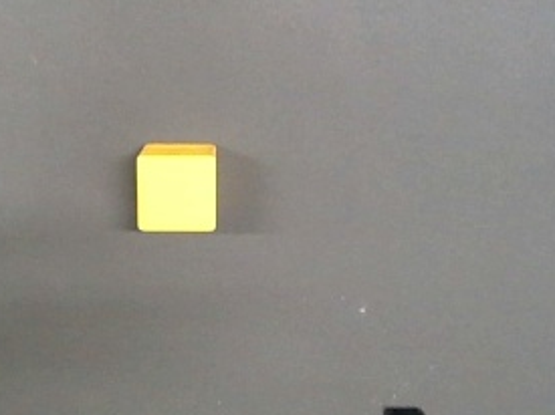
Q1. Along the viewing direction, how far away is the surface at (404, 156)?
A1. 22.0 in.

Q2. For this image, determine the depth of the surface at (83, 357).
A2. 22.5 in.

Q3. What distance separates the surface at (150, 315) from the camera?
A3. 22.4 in.

